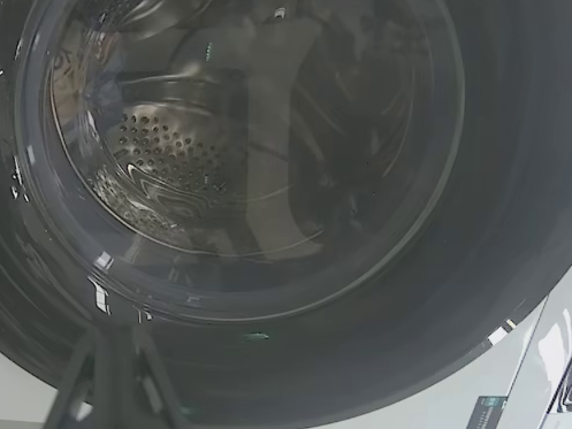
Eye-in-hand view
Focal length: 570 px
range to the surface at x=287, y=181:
15.8 in
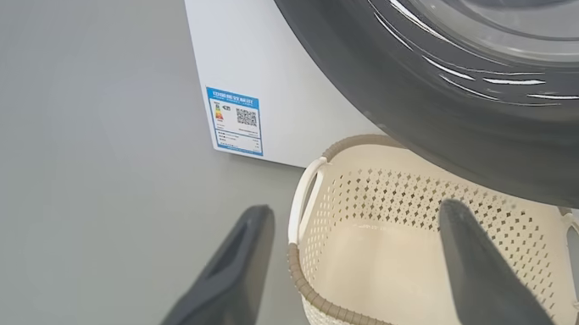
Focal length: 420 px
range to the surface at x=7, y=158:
23.7 in
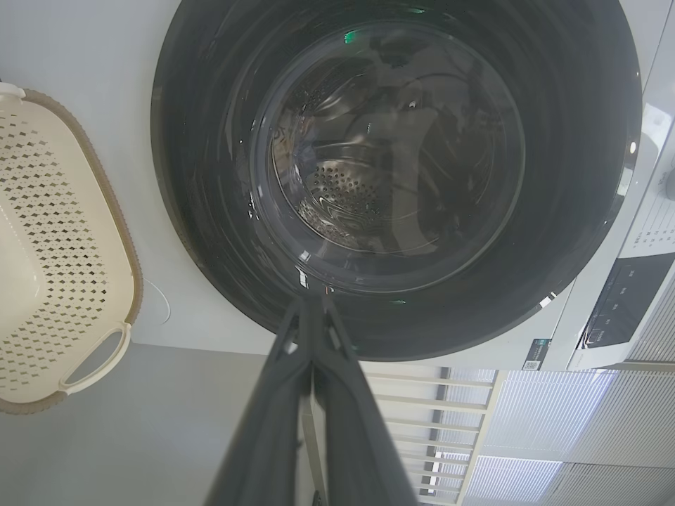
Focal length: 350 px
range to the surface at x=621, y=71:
9.8 in
